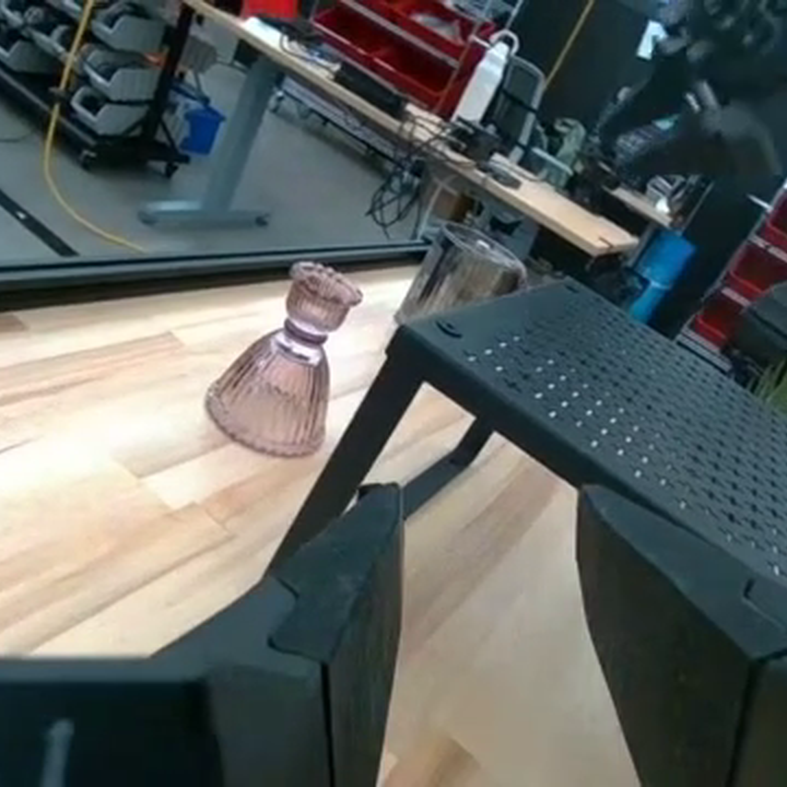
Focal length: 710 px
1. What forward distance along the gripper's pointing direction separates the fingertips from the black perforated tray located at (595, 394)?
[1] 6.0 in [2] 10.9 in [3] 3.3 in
1
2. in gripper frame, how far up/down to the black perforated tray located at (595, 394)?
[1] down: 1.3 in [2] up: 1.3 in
1
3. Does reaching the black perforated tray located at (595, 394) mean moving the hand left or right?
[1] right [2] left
1
